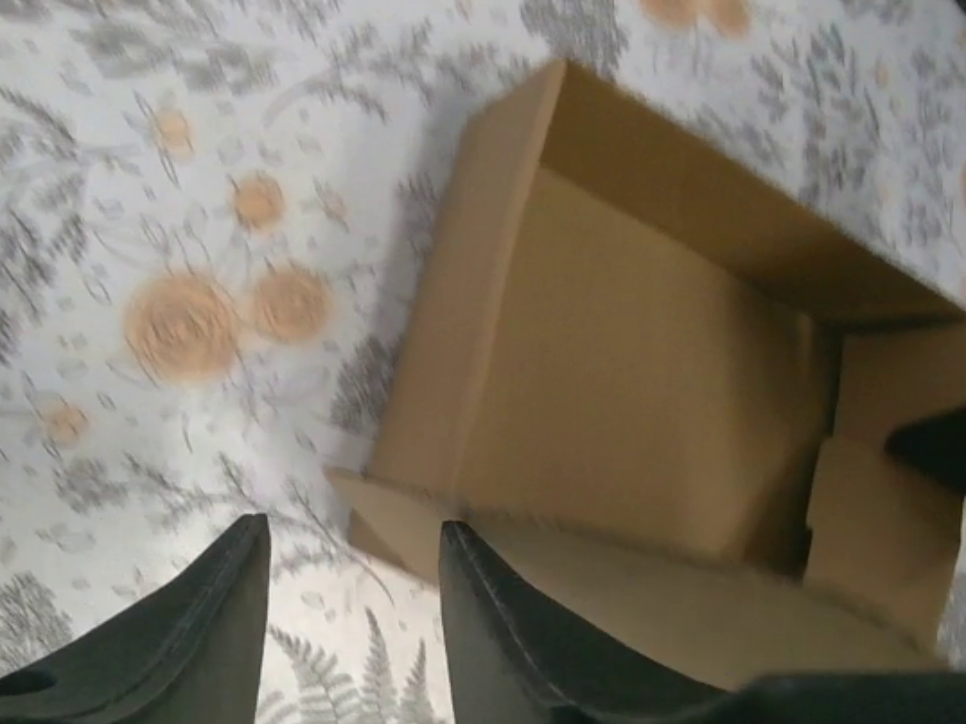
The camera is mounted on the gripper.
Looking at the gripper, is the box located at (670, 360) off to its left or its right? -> right
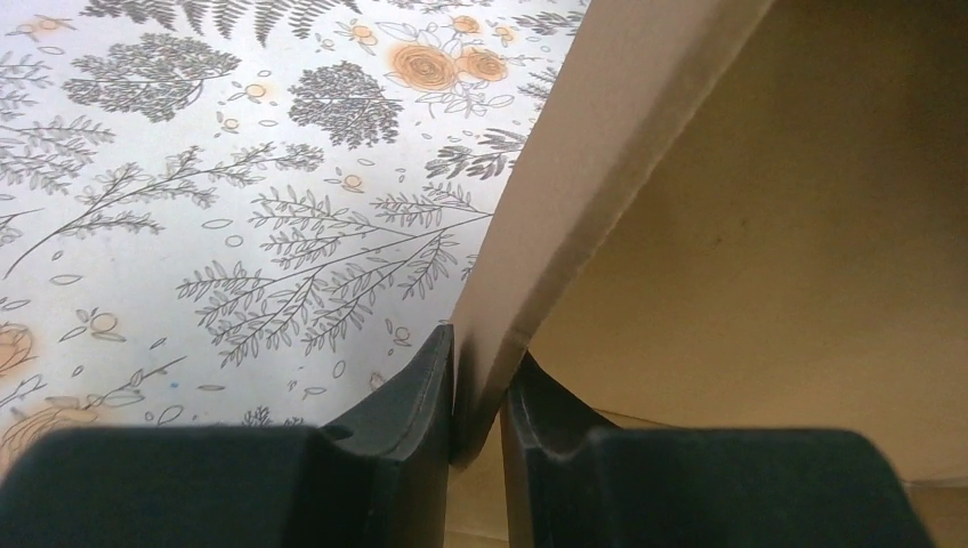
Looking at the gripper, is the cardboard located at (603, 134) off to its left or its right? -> right
